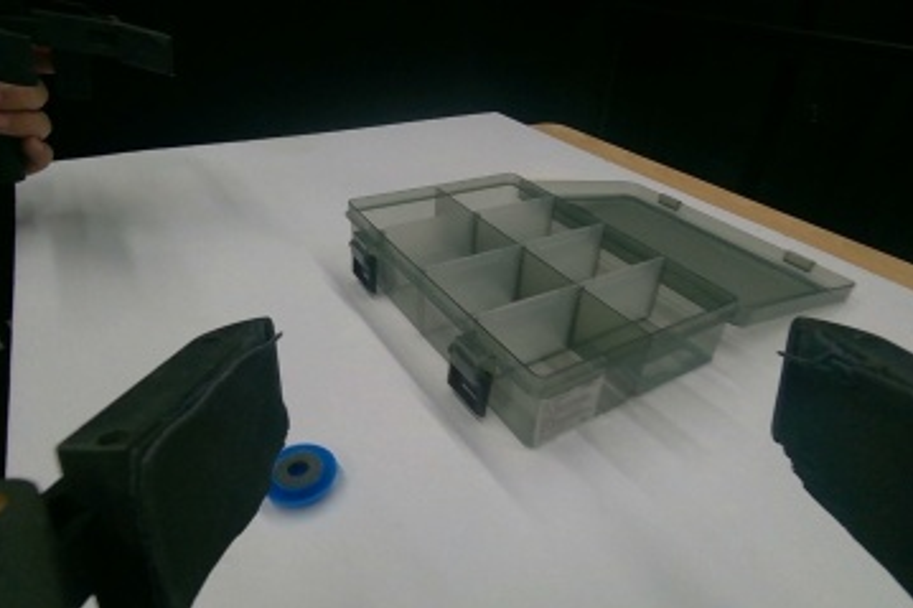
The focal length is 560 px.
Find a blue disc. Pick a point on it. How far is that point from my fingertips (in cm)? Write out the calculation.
Where the fingertips would meet: pixel (521, 337), depth ≈ 11.2 cm
Blue disc: pixel (303, 469), depth ≈ 21.8 cm
Ahead = object depth − fingertip depth = 21.8 − 11.2 = 10.6 cm
Right of the fingertips ≈ -7.7 cm
Down from the fingertips ≈ 5.8 cm
Straight-line distance = √(ahead² + right² + down²) = √(10.6² + (-7.7)² + 5.8²) = 14.3 cm
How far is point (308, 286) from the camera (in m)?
0.339
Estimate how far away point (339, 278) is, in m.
0.349
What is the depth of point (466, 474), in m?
0.227
